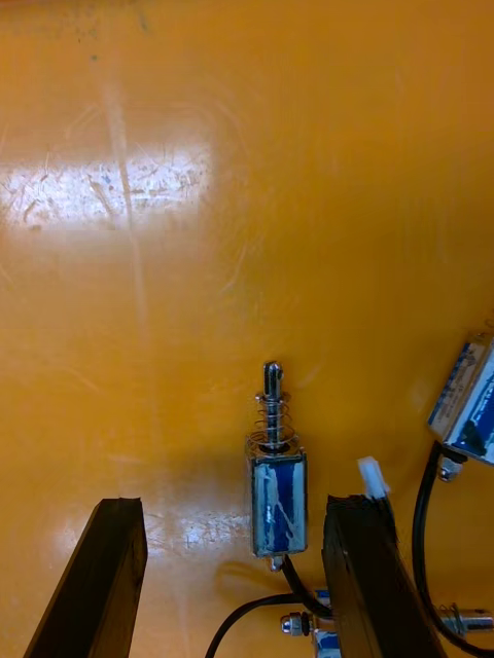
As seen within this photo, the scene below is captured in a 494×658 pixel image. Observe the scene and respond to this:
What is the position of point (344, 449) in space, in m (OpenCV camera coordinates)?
(0.032, 0.039, 0.121)

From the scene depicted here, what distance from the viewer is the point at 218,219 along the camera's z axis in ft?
0.37

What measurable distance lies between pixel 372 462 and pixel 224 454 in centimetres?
4.5

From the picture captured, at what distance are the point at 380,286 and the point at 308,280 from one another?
20 millimetres

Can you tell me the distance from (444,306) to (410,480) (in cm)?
5.4

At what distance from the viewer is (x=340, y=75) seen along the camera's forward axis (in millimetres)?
103

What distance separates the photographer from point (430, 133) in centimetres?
10.4

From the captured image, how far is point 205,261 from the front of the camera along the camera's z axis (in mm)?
114

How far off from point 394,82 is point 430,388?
0.273 ft

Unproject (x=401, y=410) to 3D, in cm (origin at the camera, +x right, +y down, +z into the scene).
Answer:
(4.8, 2.7, 11.8)

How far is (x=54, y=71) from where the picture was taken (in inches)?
4.22

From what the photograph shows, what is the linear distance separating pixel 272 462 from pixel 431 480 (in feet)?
0.16

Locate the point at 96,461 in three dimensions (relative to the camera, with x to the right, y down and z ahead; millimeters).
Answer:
(-45, 45, 127)

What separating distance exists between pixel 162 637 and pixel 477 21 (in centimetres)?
20.7

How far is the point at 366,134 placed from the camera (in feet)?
0.35

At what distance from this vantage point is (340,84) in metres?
0.10

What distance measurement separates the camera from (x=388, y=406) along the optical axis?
0.12 m

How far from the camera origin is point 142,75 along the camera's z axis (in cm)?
10.6
